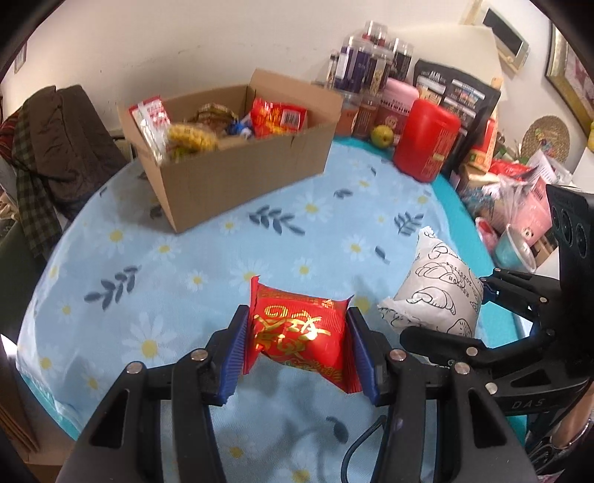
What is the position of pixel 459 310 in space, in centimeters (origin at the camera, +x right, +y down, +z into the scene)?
(9.6, 3.4, 10.5)

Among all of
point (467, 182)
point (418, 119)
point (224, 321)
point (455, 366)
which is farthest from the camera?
point (467, 182)

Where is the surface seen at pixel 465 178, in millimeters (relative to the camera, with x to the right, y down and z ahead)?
(356, -154, 363)

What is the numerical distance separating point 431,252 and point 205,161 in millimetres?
194

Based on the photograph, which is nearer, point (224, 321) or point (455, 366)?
point (455, 366)

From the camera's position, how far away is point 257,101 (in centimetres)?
25.7

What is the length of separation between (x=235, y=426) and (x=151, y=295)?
0.424 ft

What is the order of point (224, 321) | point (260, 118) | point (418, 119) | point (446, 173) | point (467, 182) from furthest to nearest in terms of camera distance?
point (446, 173)
point (467, 182)
point (418, 119)
point (260, 118)
point (224, 321)

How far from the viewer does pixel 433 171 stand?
357 millimetres

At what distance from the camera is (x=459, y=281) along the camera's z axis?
11.6 centimetres

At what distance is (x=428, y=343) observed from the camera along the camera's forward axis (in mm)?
107

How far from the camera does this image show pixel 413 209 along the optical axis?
0.311 m

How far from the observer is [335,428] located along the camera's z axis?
0.423 feet

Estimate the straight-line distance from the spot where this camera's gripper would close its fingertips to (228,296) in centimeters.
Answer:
7.9

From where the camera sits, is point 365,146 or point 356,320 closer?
point 356,320

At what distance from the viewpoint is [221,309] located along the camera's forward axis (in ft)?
0.580

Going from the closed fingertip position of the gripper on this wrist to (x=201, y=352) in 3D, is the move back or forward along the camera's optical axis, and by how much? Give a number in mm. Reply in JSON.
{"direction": "back", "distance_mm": 56}

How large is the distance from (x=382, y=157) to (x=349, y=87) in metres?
0.159

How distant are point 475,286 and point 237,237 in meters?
0.216

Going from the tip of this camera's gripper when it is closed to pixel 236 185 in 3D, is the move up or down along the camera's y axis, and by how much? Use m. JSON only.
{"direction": "up", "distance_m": 0.105}

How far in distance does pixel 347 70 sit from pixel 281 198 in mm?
293

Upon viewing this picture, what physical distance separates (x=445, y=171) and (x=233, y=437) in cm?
58.6

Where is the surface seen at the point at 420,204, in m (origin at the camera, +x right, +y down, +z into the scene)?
(0.195, -0.074, 0.316)

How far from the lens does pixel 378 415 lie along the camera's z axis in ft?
0.450

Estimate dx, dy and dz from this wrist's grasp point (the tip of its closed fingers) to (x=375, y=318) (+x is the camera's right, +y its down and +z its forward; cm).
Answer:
(7.3, 2.6, 6.2)

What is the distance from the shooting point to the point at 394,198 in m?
0.319

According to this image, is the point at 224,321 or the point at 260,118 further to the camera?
the point at 260,118
